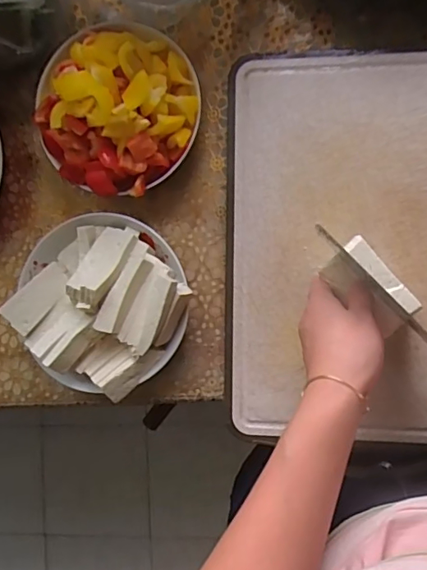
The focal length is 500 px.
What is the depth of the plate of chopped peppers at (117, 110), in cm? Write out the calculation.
Edges: (117, 22), (117, 195)
Physical size ≈ 17.2 cm
Apparent size = 195 - 22 = 173 px
Depth = focal length · physical size / apparent size = 500 · 17.2 / 173 = 49.7 cm
